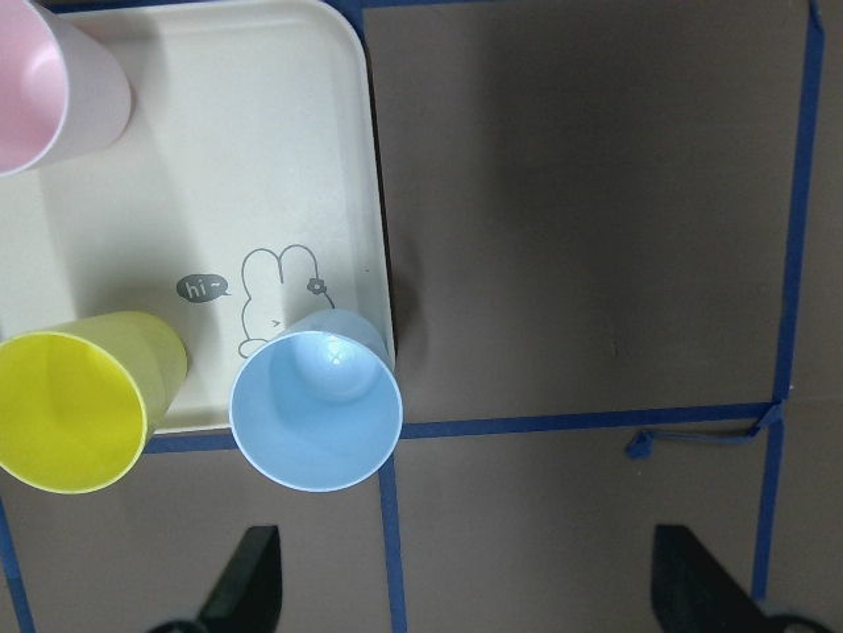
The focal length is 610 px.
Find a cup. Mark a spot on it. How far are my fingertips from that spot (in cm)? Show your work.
Where the fingertips would meet: at (472, 538), depth ≈ 16.0 cm
Cup: at (88, 385), depth ≈ 32.2 cm
Ahead = object depth - fingertip depth = 32.2 - 16.0 = 16.2 cm
Right of the fingertips ≈ -18.9 cm
Down from the fingertips ≈ -2.2 cm
Distance = √(ahead² + right² + down²) = √(16.2² + (-18.9)² + (-2.2)²) = 25.0 cm
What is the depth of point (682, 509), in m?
0.385
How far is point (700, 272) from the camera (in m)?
0.347
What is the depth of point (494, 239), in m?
0.340
